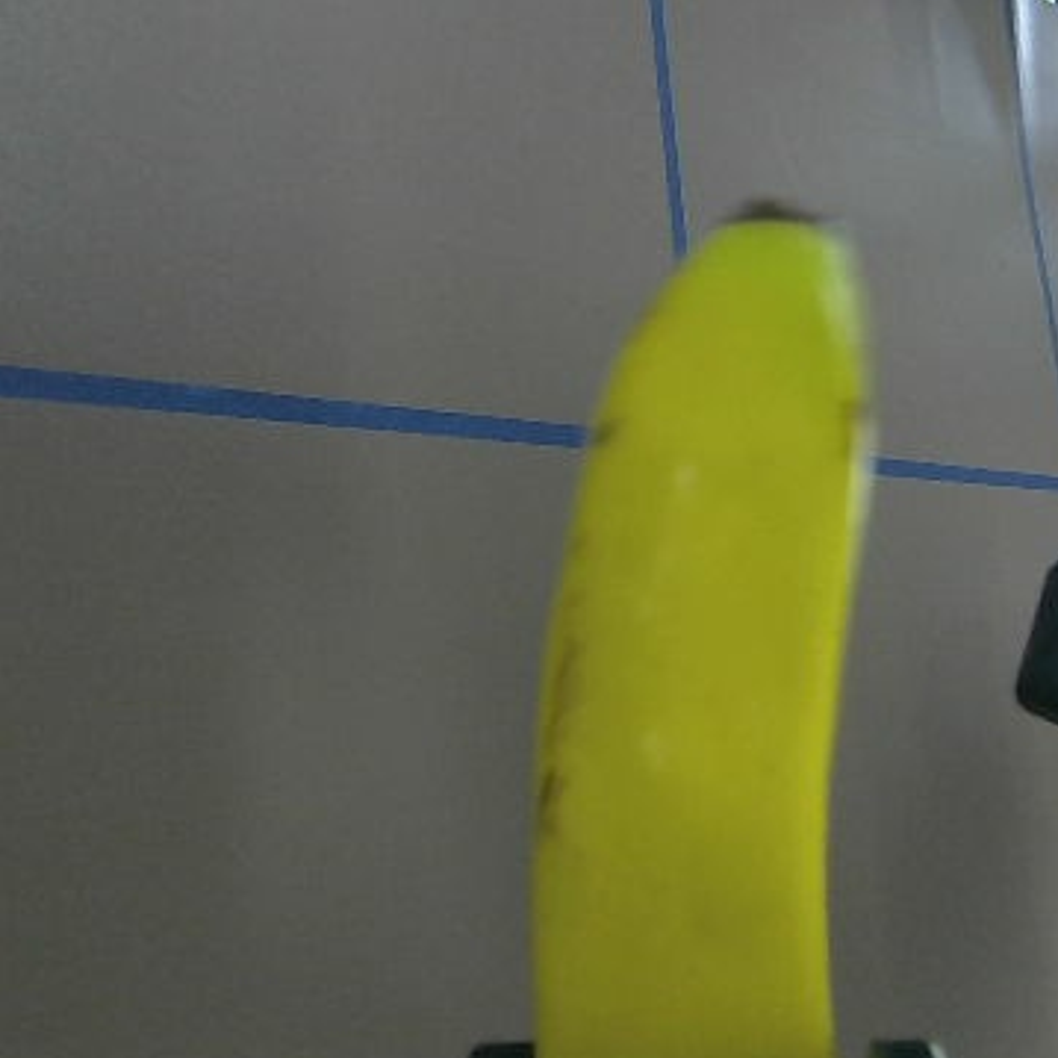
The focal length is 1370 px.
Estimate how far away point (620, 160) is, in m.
0.664
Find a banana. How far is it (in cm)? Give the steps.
Pixel: (711, 555)
Edges: (549, 636), (840, 652)
Span in pixels = √((840 - 549)² + (652 - 636)²) = 291 px
True span ≈ 3.2 cm
Distance = focal length × true span / span in pixels = 1370 × 3.2 / 291 = 15.1 cm
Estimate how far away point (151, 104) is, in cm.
48.5
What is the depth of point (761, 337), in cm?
15.7
